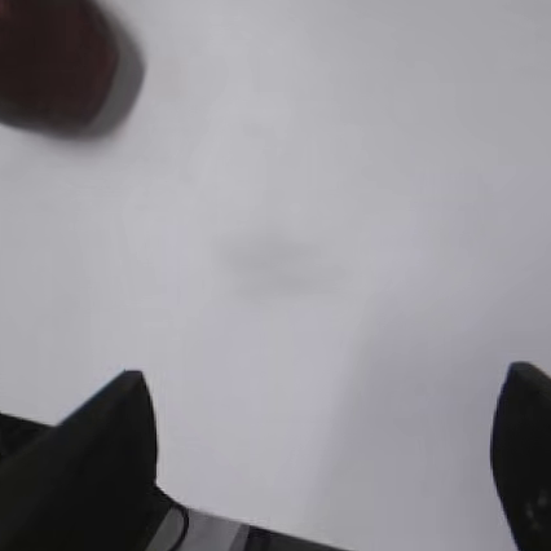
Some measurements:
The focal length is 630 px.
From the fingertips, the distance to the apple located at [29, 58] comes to 8.3 inches.
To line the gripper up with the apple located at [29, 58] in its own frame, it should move 4.5 inches to the left and 2.0 inches up.
